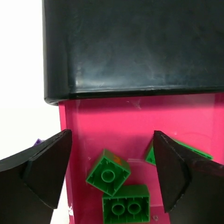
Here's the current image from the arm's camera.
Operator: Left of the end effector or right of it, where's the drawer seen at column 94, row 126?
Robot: left
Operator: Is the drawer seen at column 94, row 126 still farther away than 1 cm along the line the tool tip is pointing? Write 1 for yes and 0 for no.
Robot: 1
